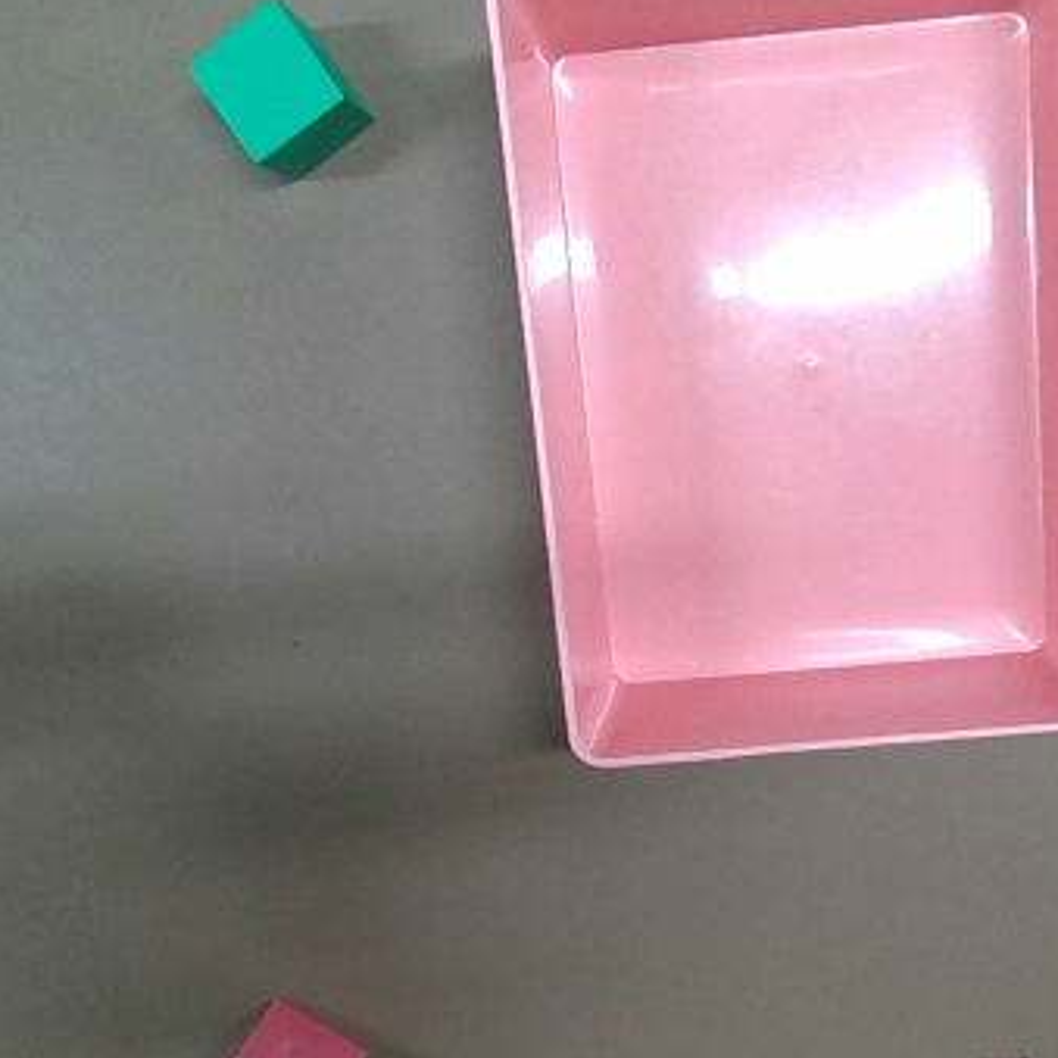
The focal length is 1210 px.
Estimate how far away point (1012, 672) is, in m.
0.576
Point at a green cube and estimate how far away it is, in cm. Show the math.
Position in the image: (273, 82)
Edge pixels: (232, 129), (329, 55)
Size in pixels = sqrt((329 - 232)^2 + (129 - 55)^2) = 122 px
Actual size ≈ 5.2 cm
Depth = focal length * actual size / size in pixels = 1210 * 5.2 / 122 = 51.6 cm
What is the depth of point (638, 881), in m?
0.638
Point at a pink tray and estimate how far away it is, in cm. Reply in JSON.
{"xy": [813, 166], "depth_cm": 55.3}
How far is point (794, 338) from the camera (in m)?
0.571
